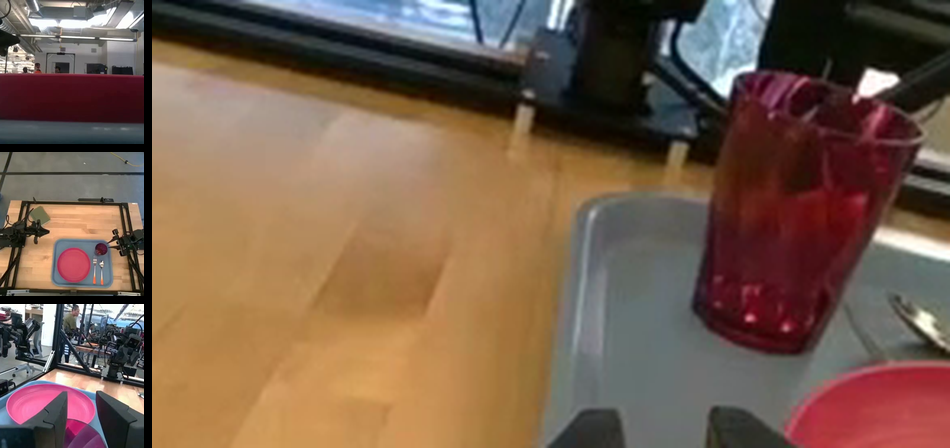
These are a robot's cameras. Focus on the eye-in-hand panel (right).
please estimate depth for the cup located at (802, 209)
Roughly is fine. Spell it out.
forty-six centimetres

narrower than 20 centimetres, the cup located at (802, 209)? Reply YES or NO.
YES

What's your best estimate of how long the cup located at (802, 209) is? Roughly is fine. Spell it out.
thirteen centimetres

